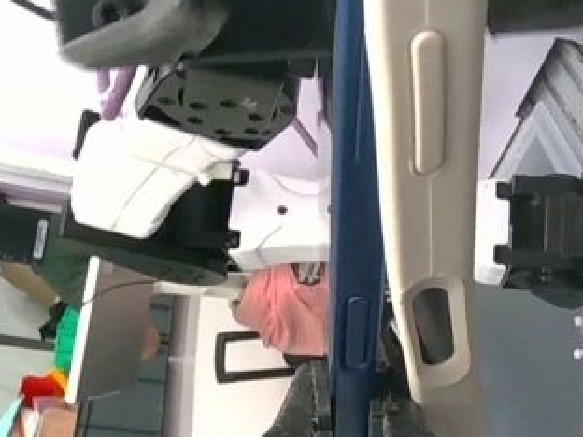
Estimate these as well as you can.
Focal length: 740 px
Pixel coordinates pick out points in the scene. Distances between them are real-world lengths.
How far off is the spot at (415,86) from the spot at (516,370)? Roughly 27.3 inches in a straight line.
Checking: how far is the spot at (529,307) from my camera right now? Estimated at 28.4 inches.
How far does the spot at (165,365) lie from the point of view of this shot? That's 110.6 inches.
